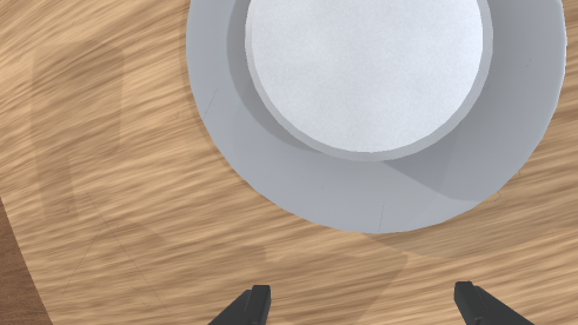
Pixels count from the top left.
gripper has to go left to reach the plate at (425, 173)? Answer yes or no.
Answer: no
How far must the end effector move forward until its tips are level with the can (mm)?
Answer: ~9 mm
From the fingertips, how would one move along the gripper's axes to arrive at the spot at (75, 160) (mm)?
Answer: 146 mm to the left, then 32 mm up, then 77 mm forward
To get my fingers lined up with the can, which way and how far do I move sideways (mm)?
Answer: 1 mm to the right
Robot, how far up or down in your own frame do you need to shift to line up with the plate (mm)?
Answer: 34 mm up
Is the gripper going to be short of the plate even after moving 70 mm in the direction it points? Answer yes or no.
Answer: no
